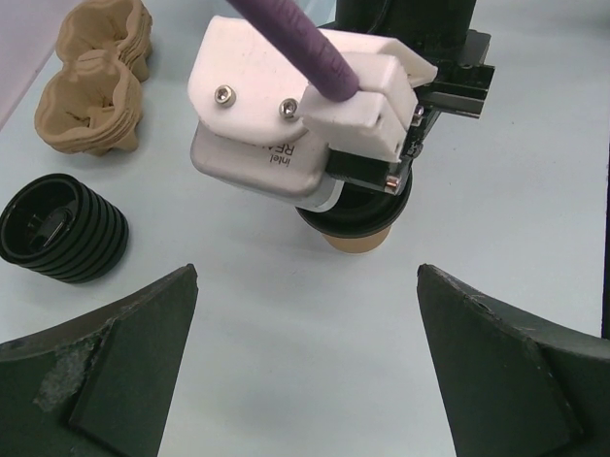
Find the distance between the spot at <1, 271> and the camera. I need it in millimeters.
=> 412 millimeters
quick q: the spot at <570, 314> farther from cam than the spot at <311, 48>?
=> yes
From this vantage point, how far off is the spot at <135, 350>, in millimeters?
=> 98 millimeters
